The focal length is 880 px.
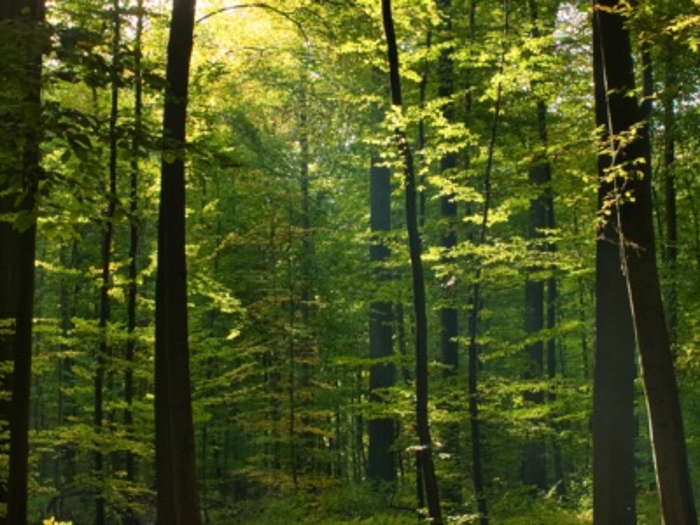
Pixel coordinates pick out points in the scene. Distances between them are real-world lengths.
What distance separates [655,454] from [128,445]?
790cm

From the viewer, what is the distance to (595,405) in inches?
451

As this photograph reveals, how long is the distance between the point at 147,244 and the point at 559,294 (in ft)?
39.3

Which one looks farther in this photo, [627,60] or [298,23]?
[298,23]

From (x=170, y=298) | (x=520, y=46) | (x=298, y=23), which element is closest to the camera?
(x=170, y=298)

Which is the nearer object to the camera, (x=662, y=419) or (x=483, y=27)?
(x=662, y=419)

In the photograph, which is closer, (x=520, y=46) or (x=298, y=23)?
(x=298, y=23)

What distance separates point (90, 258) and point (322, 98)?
321 inches

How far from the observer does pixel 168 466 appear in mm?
8796

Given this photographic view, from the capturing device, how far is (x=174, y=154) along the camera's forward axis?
4.48 metres

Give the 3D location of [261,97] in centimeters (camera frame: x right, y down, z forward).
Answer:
(-192, -360, 1924)

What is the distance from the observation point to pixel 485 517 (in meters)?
13.9

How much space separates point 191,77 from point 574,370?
71.0ft

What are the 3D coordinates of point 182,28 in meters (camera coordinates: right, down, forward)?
(-1.75, -2.45, 9.30)

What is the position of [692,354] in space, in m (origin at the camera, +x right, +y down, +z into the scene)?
(4.66, 1.25, 11.98)

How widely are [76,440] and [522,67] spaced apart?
815 centimetres

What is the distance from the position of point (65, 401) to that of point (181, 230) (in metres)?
22.8

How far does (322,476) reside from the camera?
1759 centimetres

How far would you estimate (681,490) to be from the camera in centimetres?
711

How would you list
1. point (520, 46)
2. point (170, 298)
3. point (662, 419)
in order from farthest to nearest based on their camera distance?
point (520, 46)
point (170, 298)
point (662, 419)

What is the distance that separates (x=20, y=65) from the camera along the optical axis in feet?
13.6

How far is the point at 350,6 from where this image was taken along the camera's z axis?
10985 mm

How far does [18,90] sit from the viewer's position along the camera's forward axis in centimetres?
450
